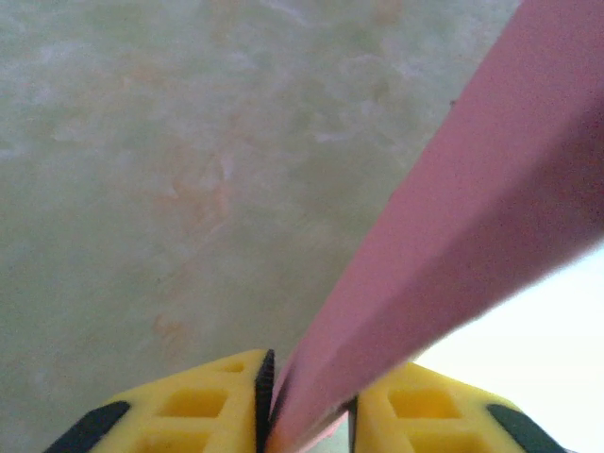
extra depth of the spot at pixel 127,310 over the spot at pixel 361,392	49 millimeters.
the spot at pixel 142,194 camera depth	137 millimeters.
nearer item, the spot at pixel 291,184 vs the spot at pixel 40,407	The spot at pixel 40,407.
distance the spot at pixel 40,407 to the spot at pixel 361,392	90 millimeters.
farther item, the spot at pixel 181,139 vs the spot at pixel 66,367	The spot at pixel 181,139.
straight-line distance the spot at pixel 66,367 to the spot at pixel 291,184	99 millimeters.
